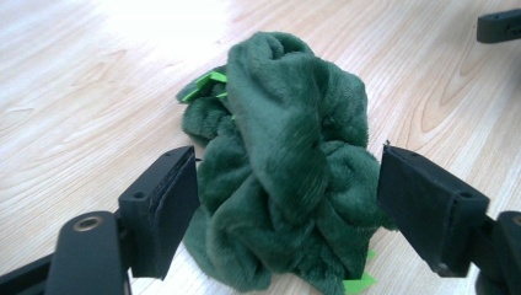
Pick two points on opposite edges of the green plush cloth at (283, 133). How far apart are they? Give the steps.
Physical size: about 13.9 cm
Opposite edges: (279, 34), (289, 272)
Size in the image = sqrt((289 - 279)^2 + (272 - 34)^2) = 238 px
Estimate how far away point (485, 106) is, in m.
0.25
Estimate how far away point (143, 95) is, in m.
0.24
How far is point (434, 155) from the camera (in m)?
0.22
